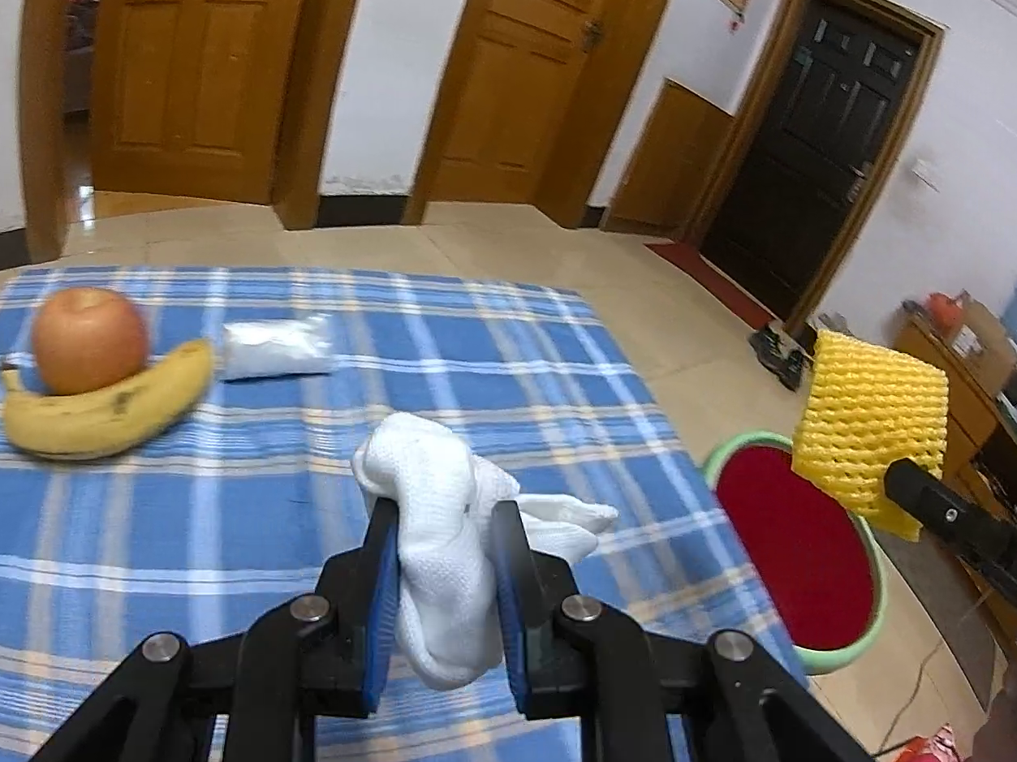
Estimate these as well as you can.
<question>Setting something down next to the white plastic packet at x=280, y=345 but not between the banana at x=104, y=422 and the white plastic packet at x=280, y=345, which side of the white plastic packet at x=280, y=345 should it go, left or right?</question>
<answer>Right.</answer>
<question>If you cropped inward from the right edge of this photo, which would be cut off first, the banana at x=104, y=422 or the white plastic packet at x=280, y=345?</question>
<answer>The white plastic packet.</answer>
